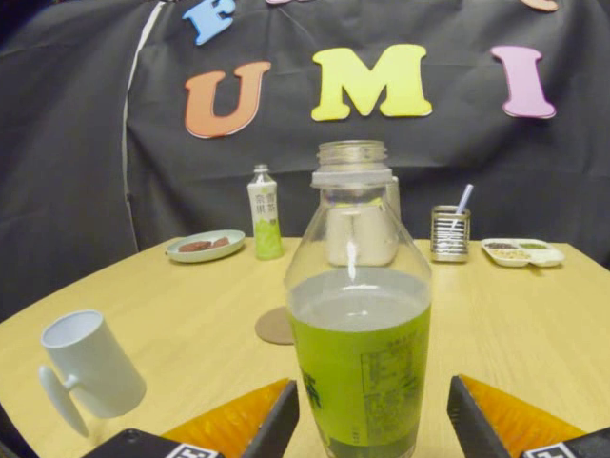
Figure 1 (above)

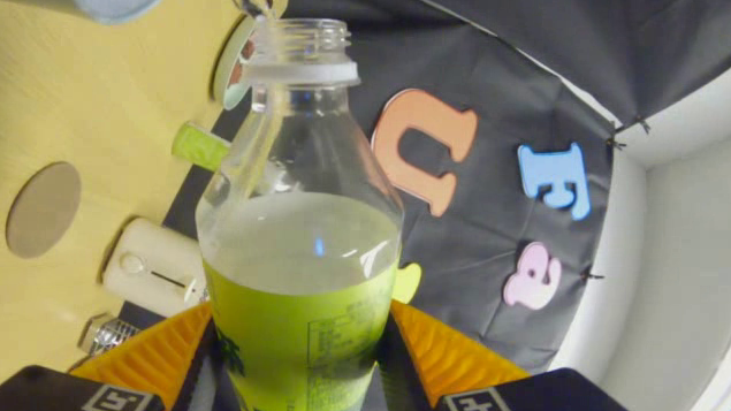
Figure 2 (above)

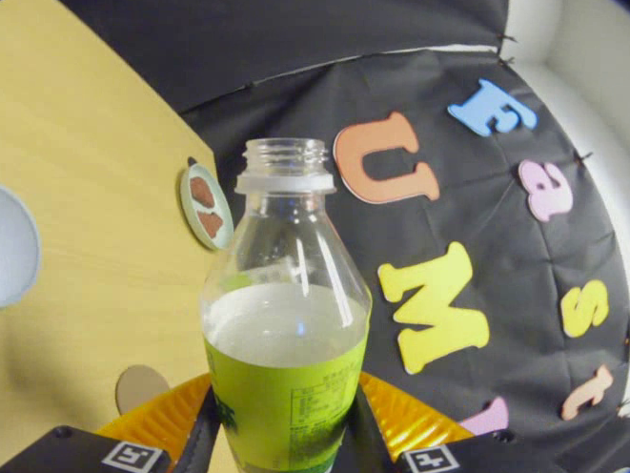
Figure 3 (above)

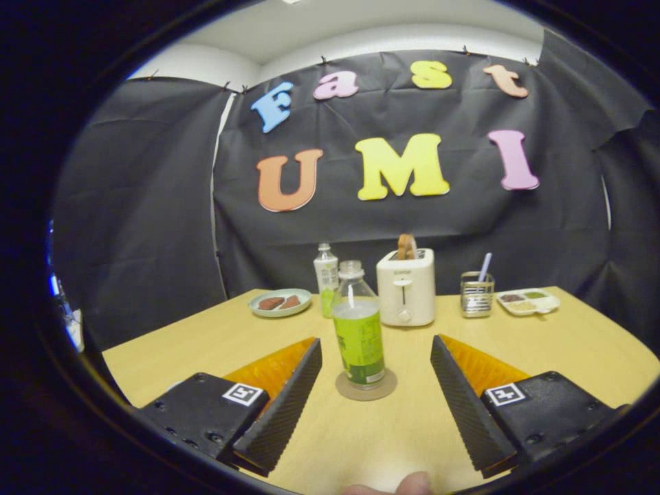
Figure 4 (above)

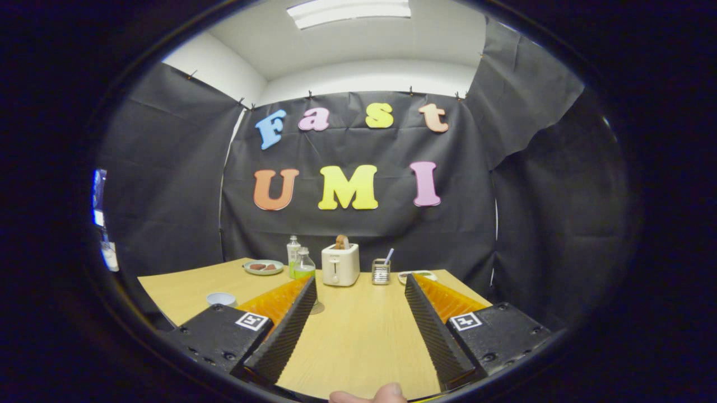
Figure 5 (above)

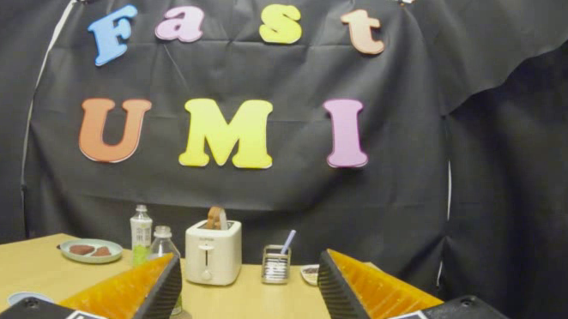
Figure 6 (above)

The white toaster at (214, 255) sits 587 mm from the camera.
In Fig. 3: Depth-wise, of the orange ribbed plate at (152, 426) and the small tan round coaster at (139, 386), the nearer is the orange ribbed plate.
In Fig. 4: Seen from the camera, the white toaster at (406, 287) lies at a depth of 410 mm.
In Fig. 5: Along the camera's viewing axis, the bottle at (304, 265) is 472 mm out.
